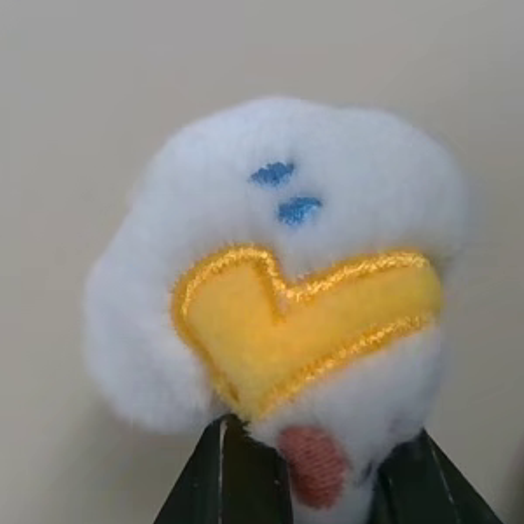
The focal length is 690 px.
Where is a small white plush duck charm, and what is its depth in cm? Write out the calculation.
Pixel: (280, 264)
Endpoints: (110, 244), (432, 405)
Size in pixels = √((432 − 110)² + (405 − 244)²) = 360 px
True size ≈ 4.4 cm
Distance = focal length × true size / size in pixels = 690 × 4.4 / 360 = 8.4 cm
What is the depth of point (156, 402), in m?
0.09
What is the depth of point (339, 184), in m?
0.08
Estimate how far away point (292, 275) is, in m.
0.08
